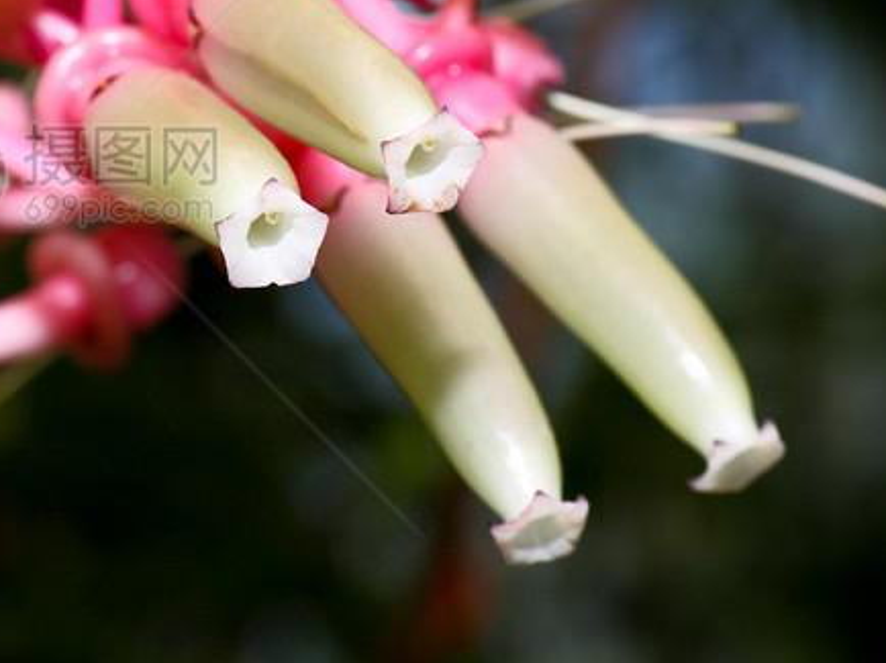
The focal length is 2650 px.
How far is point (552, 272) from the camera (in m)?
0.147
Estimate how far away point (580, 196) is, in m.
0.147
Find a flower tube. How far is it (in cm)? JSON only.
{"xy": [450, 360], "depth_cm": 14.4}
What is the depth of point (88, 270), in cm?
18.6
